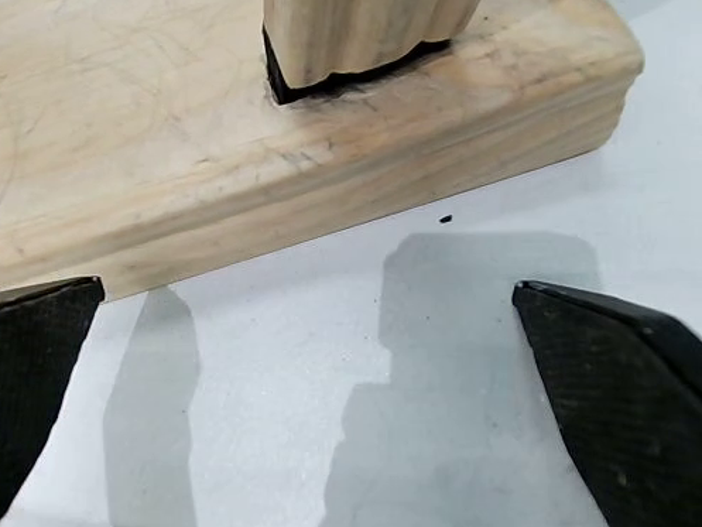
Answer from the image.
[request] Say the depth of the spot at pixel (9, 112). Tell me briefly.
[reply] The depth is 10.5 cm.
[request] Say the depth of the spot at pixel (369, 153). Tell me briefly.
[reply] The depth is 9.2 cm.
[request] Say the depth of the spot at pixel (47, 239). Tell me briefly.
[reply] The depth is 8.9 cm.
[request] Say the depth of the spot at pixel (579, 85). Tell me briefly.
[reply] The depth is 9.4 cm.
